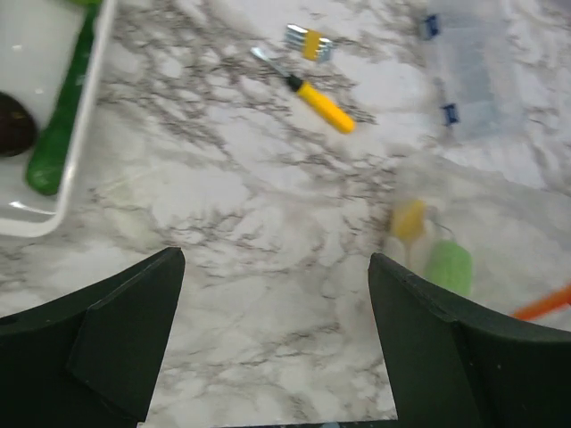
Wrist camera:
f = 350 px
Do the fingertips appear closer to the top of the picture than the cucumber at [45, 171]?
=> no
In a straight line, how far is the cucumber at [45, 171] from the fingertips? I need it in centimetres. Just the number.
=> 23.3
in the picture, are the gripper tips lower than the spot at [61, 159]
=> yes
